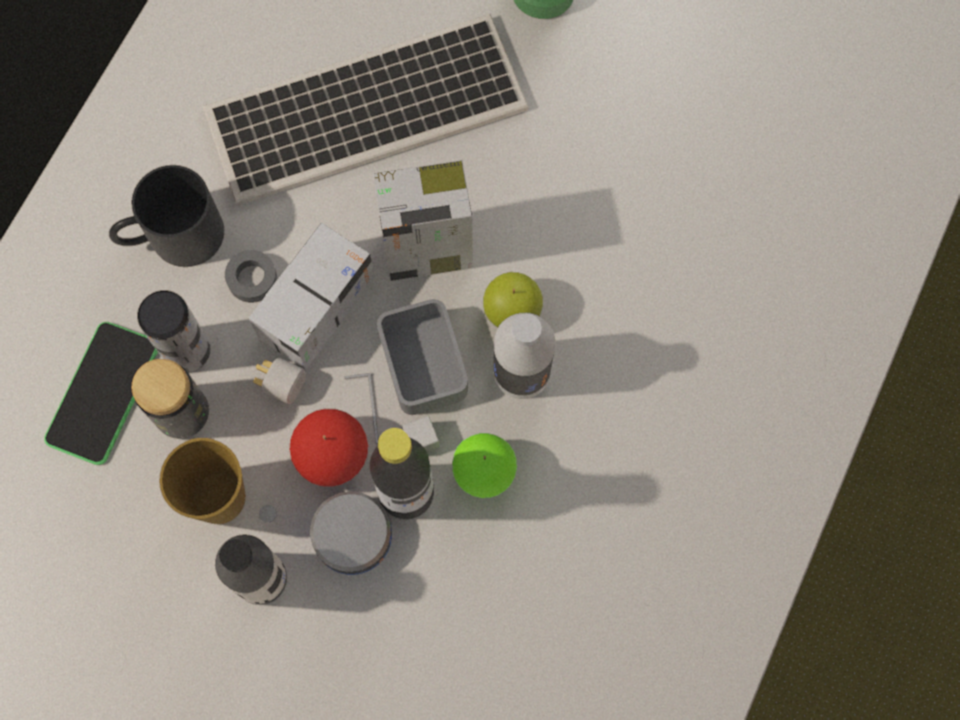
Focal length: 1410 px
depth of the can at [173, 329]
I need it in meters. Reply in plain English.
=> The can at [173, 329] sits about 1.44m away.
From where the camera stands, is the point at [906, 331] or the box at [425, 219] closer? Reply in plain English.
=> The box at [425, 219] is nearer.
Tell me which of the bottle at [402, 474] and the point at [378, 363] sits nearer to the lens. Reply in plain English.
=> The bottle at [402, 474] is closer.
